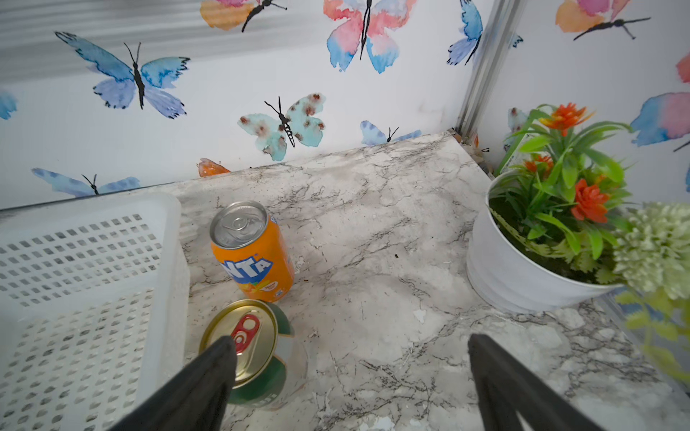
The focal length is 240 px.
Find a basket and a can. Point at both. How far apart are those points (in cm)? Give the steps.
Basket: pixel (94, 271), depth ≈ 28.4 cm
Can: pixel (250, 250), depth ≈ 21.8 cm
Offset across the image ≈ 21.3 cm
Depth offset = 28.4 − 21.8 = 6.6 cm
Distance = √(offset across the image² + depth offset²) = √(21.3² + 6.6²) = 22.3 cm
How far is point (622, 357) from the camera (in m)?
0.257
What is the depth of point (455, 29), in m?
0.402
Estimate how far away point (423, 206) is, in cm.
38.8
